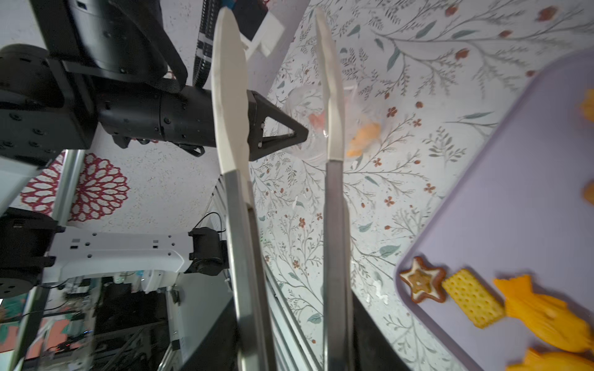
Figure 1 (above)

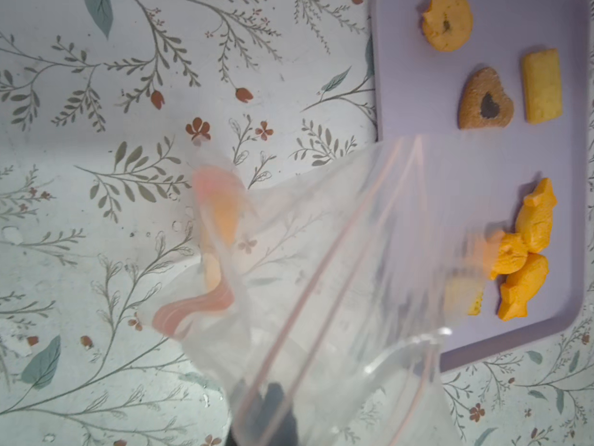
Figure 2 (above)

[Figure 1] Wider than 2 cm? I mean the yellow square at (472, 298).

yes

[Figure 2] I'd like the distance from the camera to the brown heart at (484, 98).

26.0 cm

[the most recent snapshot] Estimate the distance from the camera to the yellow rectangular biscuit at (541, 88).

27.3 cm

